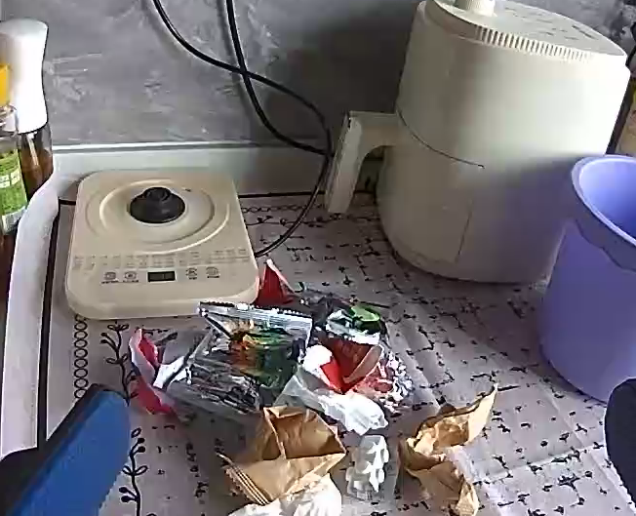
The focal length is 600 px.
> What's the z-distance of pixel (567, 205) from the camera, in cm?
44.3 cm
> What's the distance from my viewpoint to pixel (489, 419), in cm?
45.8 cm
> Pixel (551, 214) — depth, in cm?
55.0 cm
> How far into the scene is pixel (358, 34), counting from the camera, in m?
0.642 m
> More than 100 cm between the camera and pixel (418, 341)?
no
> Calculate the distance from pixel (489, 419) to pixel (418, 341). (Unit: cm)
9.9 cm
